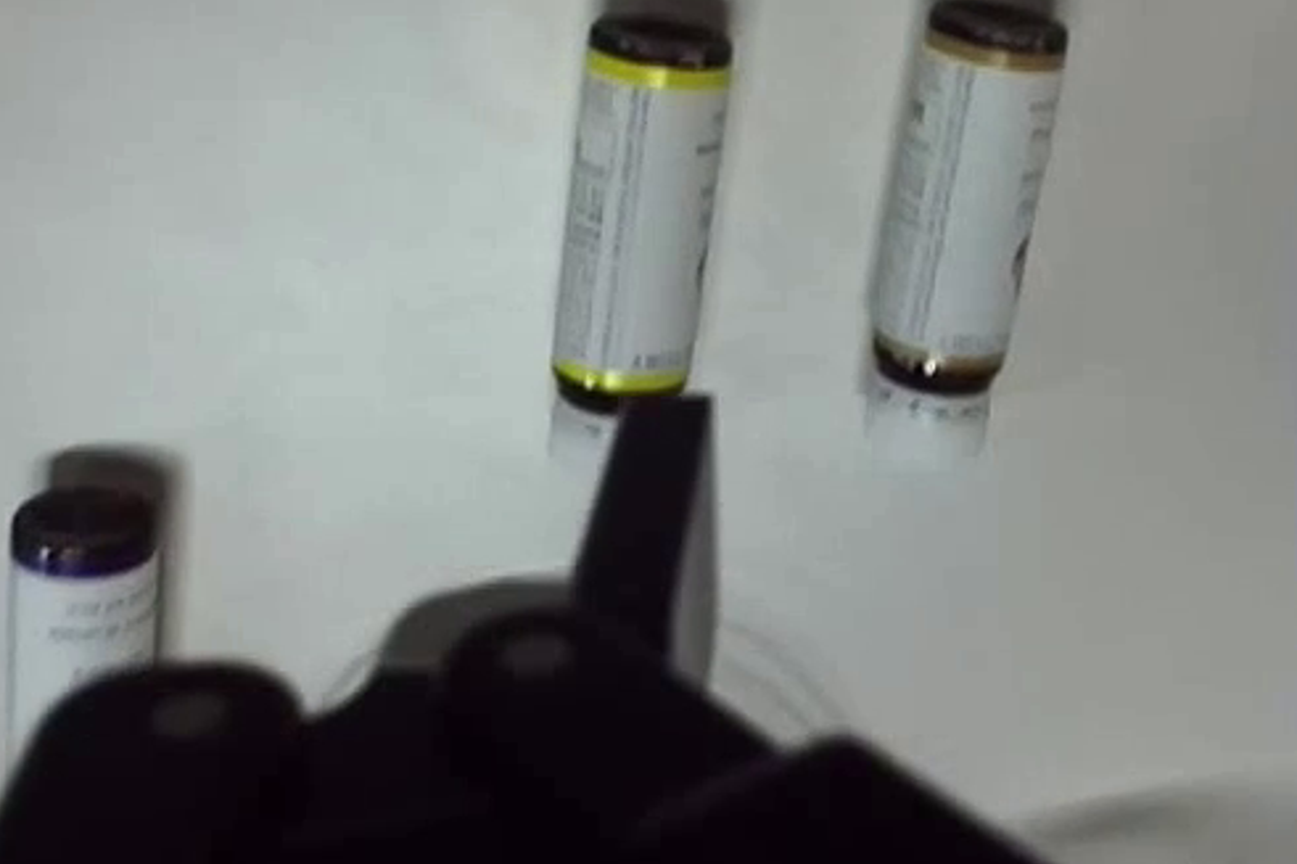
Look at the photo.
Does the brown-banded bottle at <970, 194> stretch wider than 4cm?
Answer:
no
Find the distance between the purple-banded bottle at <80, 609> and the yellow-banded bottle at <643, 207>.
Answer:
around 12.1cm
